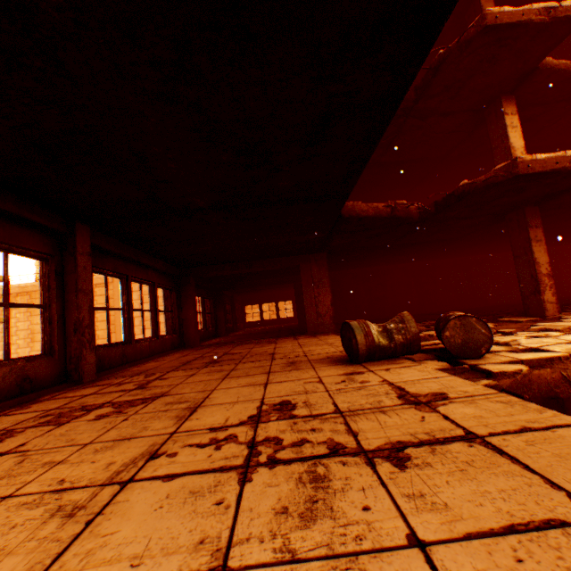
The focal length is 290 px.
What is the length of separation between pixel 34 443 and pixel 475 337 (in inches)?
170

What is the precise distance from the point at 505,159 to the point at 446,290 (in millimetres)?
8476

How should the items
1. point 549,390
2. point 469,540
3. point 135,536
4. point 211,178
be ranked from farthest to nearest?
point 211,178
point 549,390
point 135,536
point 469,540

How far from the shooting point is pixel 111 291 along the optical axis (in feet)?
146

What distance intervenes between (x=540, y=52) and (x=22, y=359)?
36.4 feet

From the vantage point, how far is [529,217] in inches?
279

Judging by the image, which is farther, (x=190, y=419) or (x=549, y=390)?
(x=549, y=390)

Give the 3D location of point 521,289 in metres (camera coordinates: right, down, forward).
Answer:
(6.12, 0.10, 7.40)

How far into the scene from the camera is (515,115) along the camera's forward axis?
7383mm

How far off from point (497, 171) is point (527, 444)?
5.87m

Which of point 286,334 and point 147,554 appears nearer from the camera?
point 147,554

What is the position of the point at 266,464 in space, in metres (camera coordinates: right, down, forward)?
(-0.09, 0.84, 1.34)

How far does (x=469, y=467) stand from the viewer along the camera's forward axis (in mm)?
1138

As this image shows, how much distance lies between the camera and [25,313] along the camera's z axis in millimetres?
43969

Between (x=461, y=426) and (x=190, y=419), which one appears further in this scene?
(x=190, y=419)

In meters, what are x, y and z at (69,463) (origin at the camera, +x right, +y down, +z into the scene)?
(-1.21, 1.00, 1.60)

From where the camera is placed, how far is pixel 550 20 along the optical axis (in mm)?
5559

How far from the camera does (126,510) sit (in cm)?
111

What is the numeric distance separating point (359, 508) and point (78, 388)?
4446 mm

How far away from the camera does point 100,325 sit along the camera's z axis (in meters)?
43.9

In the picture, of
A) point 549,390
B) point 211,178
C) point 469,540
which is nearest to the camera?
point 469,540

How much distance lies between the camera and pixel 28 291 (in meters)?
44.1

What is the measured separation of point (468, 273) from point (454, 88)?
10.3 meters
